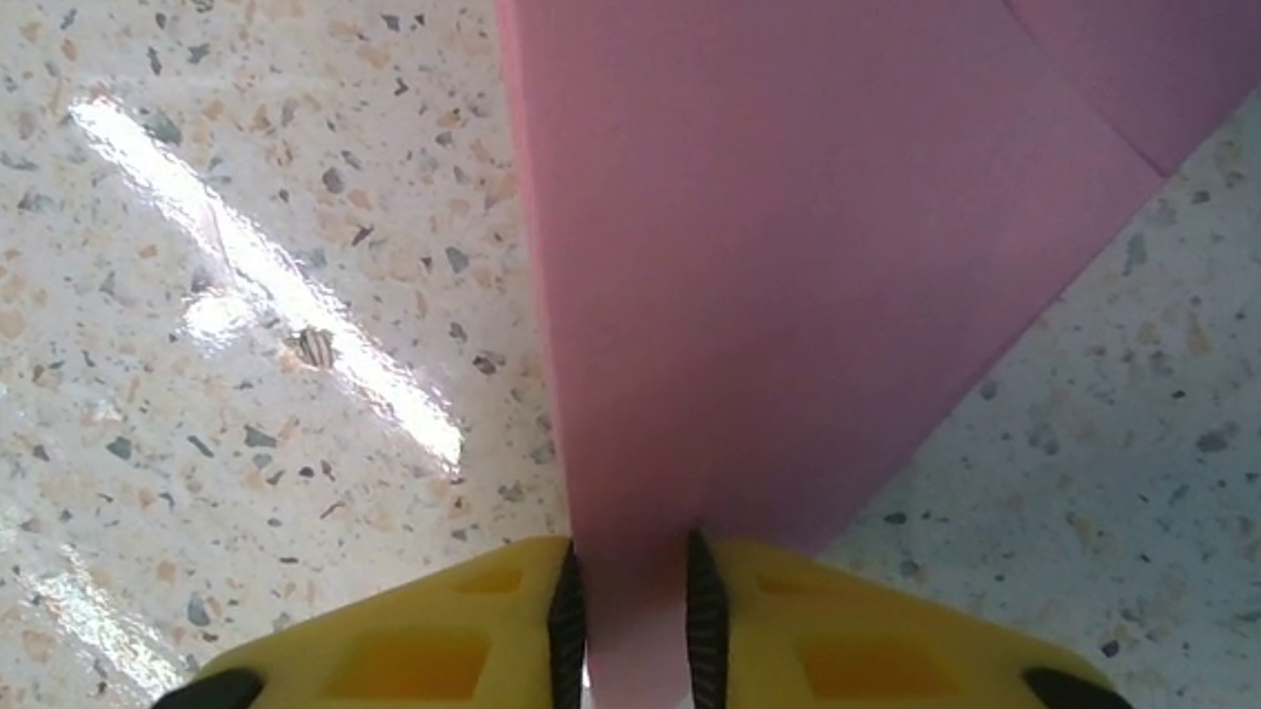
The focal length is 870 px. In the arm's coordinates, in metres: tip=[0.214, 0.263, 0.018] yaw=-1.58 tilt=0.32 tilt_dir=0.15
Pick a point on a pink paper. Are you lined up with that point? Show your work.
Pink paper: at (821, 172)
Where the gripper would land: (639, 546)
Error right in the picture ≈ 0.020 m
Error up in the picture ≈ 0.043 m
Picture right, in the arm's axes = (cos(yaw), sin(yaw)) = (cos(-1.58), sin(-1.58)) = (-0.009, -1.000)
Picture up, in the arm's axes = (-sin(yaw), cos(yaw)) = (1.000, -0.009)
Move = error right × picture right + error up × picture up = 0.020 × (-0.009, -1.000) + 0.043 × (1.000, -0.009) = (0.043, -0.020) m
Target = tip + move = (0.214, 0.263) + (0.043, -0.020) = (0.257, 0.243) m
Distance to move = √(0.043² + (-0.020)²) = 0.047 m
Lined up (within 0.02 m)? 0.047 ≥ 0.02, so no
